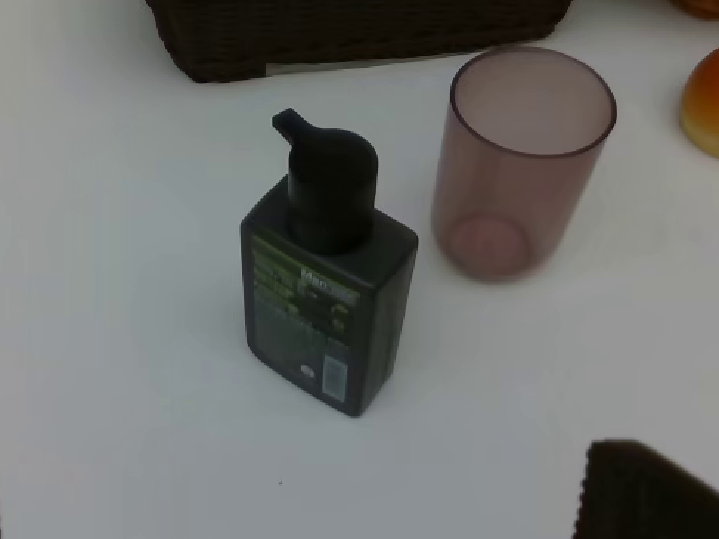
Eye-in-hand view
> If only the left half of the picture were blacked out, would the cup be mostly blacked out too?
no
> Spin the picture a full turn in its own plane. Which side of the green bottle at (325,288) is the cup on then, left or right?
right
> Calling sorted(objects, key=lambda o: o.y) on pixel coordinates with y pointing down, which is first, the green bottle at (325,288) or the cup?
the cup
